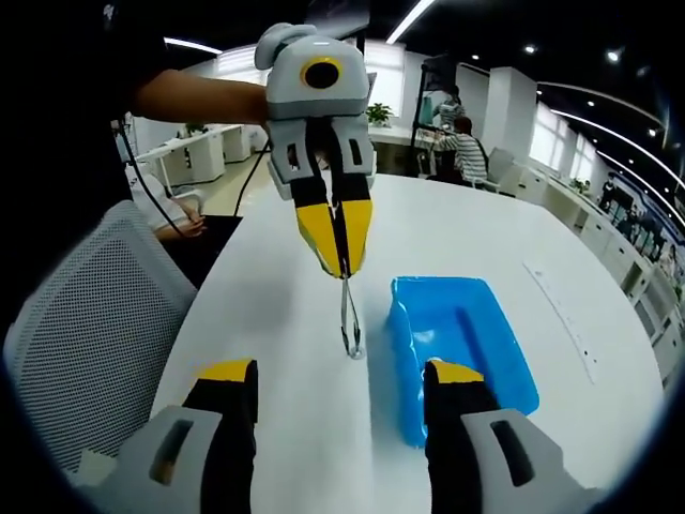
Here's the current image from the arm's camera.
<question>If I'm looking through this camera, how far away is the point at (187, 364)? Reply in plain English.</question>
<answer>In this image, the depth of the point at (187, 364) is roughly 7.0 inches.</answer>
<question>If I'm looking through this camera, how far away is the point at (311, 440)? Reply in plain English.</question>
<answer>In this image, the depth of the point at (311, 440) is roughly 5.6 inches.</answer>
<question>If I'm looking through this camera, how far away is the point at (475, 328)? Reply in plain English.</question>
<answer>In this image, the depth of the point at (475, 328) is roughly 9.0 inches.</answer>
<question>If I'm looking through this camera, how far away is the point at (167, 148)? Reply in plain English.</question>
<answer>In this image, the depth of the point at (167, 148) is roughly 74.7 inches.</answer>
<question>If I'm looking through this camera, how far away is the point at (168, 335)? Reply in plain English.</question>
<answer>In this image, the depth of the point at (168, 335) is roughly 8.2 inches.</answer>
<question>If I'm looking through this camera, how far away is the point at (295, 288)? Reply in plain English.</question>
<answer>In this image, the depth of the point at (295, 288) is roughly 11.1 inches.</answer>
